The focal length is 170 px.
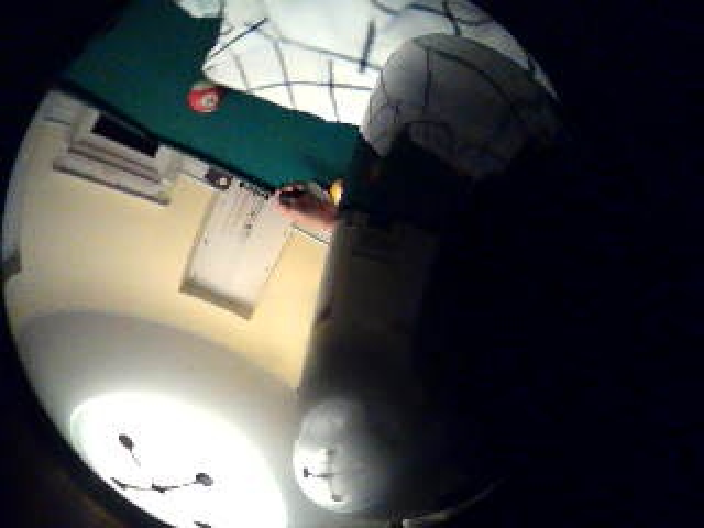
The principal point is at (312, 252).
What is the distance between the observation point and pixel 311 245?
2.720 metres

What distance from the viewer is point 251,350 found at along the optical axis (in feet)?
9.343

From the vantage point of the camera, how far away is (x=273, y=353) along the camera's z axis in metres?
2.795

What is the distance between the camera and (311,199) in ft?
1.168

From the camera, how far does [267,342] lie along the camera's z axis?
2.815m

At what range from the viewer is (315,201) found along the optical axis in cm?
35.7

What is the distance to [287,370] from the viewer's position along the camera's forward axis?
8.993 ft

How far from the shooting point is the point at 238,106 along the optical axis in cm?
21.4

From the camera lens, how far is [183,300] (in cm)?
247.4
